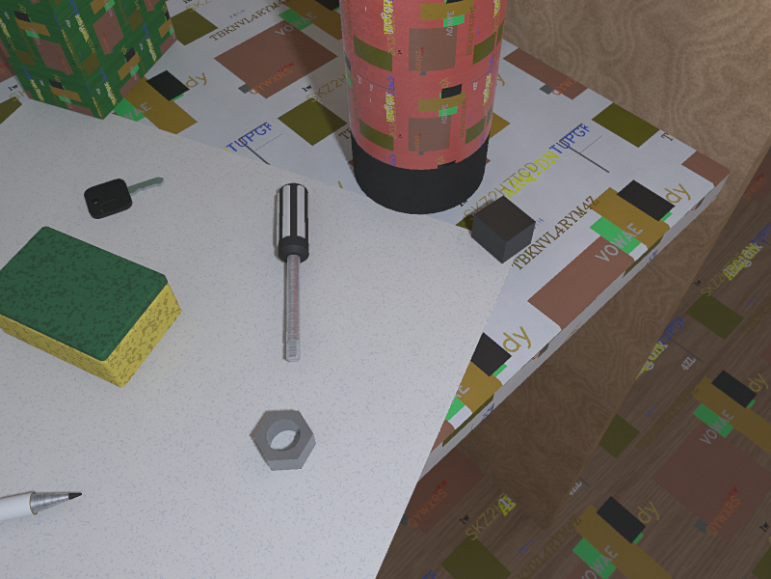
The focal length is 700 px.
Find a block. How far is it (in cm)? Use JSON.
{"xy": [502, 229], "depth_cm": 40.7}
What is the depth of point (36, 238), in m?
0.393
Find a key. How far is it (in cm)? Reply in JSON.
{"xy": [115, 196], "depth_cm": 45.5}
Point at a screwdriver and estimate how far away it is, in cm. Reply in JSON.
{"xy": [293, 255], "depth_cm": 41.0}
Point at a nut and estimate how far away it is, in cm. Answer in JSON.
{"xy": [279, 426], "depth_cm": 35.6}
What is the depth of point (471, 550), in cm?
109.4
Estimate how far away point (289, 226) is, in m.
0.416
